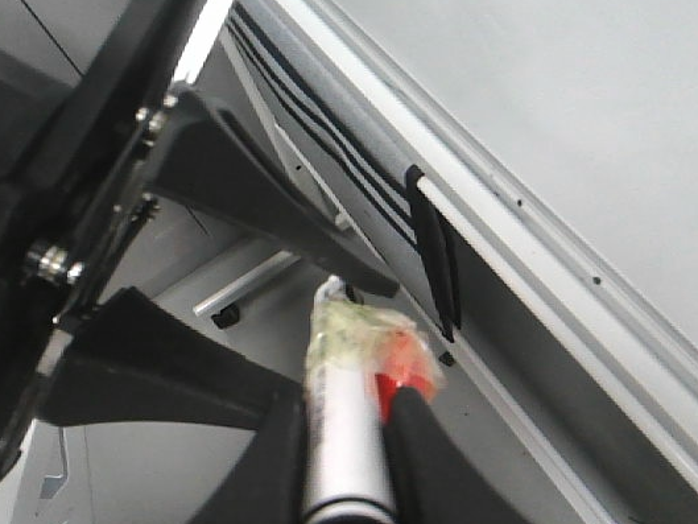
Need depth of the surface at (564, 275) from the camera. Use a full sentence.
The surface at (564, 275) lies at roughly 30.3 cm from the camera.
Between the surface at (44, 347) and the marker barrel at (346, 437), what's closest to the camera? Use a full sentence.
The surface at (44, 347) and the marker barrel at (346, 437) differ in depth, and the closer of them is the marker barrel at (346, 437).
Give the depth of the surface at (438, 75) relative to the camera. Use a full sentence.
The z-distance from the camera to the surface at (438, 75) is 29.9 cm.
